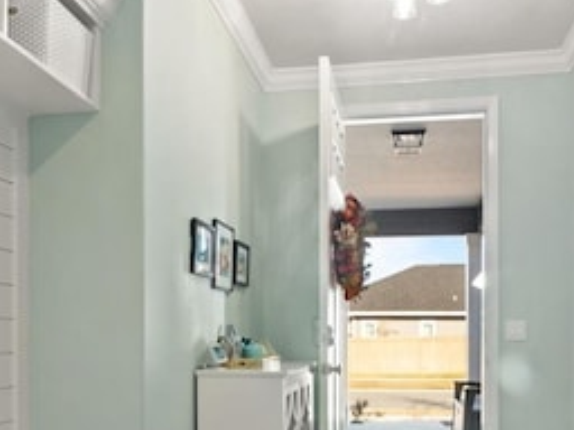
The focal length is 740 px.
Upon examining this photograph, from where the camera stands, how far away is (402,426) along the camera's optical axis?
7574 millimetres

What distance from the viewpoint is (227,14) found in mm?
3516

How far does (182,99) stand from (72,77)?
2.11ft

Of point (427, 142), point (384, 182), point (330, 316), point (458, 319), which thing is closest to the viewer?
point (330, 316)

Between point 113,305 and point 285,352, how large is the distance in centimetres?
207

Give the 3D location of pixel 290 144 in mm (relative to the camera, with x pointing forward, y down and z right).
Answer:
(4462, -400, 11)

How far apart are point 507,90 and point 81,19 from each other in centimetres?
269

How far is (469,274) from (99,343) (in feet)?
21.2

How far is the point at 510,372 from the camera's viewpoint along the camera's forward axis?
162 inches

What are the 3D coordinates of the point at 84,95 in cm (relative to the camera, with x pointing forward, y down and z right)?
(235, -37, -64)

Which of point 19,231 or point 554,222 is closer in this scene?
point 19,231

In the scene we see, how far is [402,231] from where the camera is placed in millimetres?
8717

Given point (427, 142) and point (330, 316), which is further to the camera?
point (427, 142)

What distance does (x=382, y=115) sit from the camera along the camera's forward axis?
4.46m

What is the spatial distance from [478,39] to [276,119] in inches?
46.7

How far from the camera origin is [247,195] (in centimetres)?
407

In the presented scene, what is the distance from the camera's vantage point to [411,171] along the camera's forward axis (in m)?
6.94

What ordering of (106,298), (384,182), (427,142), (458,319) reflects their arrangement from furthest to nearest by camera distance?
(458,319) → (384,182) → (427,142) → (106,298)

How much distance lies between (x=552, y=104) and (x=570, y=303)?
1.11 m

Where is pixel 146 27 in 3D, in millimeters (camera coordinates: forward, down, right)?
(2522, -607, -468)

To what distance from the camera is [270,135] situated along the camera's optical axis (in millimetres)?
4478

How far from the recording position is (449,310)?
9.57 meters

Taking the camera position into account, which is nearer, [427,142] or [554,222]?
[554,222]
